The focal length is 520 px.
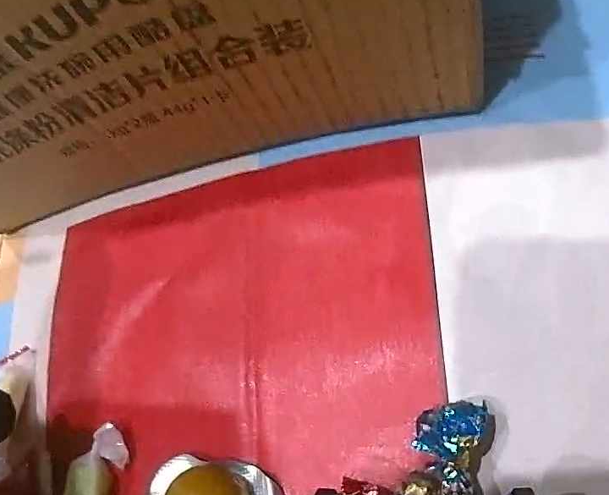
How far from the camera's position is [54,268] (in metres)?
0.22

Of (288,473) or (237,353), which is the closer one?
(288,473)

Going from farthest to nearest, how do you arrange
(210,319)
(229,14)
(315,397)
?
(210,319)
(315,397)
(229,14)

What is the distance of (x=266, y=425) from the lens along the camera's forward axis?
0.511 ft

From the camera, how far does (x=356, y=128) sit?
187 mm

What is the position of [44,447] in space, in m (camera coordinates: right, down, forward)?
(-0.110, 0.072, 0.184)

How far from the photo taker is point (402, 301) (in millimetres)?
157

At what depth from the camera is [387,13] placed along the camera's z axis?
5.25 inches

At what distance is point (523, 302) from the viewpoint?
14.4 cm

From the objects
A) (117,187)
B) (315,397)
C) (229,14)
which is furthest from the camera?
(117,187)

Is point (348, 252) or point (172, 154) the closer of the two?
point (348, 252)

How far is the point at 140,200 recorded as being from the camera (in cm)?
21.4

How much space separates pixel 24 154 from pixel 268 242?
0.348 feet

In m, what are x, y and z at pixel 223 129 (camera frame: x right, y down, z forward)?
(-0.030, -0.043, 0.184)

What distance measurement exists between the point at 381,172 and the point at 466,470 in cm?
10.3

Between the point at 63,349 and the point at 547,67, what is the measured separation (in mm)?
220

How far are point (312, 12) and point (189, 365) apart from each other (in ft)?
0.39

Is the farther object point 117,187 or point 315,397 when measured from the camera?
point 117,187

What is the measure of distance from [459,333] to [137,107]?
12.9 centimetres

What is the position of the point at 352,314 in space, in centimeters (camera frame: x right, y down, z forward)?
(1.5, 2.1, 16.1)

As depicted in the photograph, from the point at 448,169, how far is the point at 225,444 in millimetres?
116

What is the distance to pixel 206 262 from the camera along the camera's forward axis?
18.8 centimetres

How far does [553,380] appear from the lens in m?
0.13
